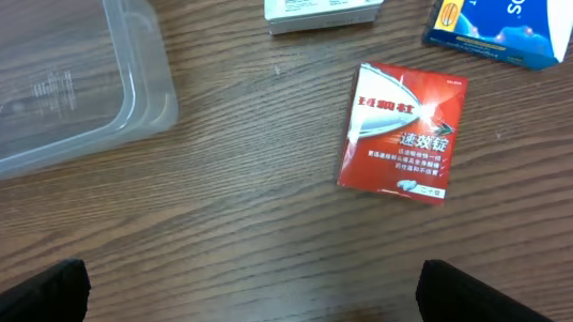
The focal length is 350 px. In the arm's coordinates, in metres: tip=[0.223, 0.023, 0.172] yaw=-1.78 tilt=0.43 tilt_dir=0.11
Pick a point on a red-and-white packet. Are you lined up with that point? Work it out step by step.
Red-and-white packet: at (406, 109)
Spot straight below the gripper: (281, 191)
Offset right in the image ≈ 0.085 m
Offset up in the image ≈ 0.061 m
Image right, in the arm's axes = (cos(yaw), sin(yaw)) = (cos(-1.78), sin(-1.78)) = (-0.208, -0.978)
Image up, in the arm's axes = (-sin(yaw), cos(yaw)) = (0.978, -0.208)
Move = offset right × image right + offset up × image up = 0.085 × (-0.208, -0.978) + 0.061 × (0.978, -0.208) = (0.042, -0.096) m
New position = tip + move = (0.223, 0.023) + (0.042, -0.096) = (0.265, -0.073) m
Length of the move = √(0.042² + (-0.096)²) = 0.105 m
Lined up (within 0.02 m)? 0.105 ≥ 0.02, so no
